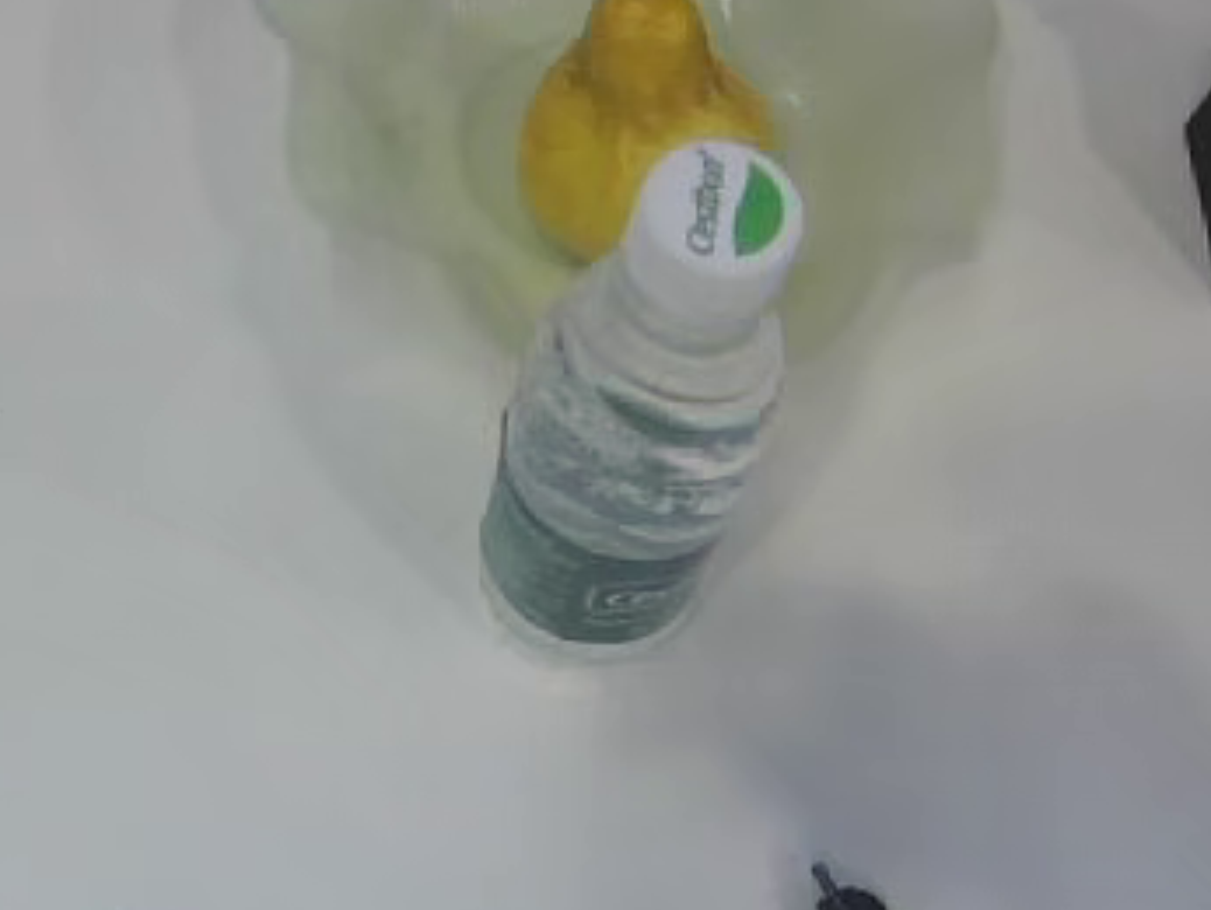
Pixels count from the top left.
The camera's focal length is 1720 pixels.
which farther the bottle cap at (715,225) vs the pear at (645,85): pear
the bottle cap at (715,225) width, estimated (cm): 3.1
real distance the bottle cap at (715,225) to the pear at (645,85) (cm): 15.8
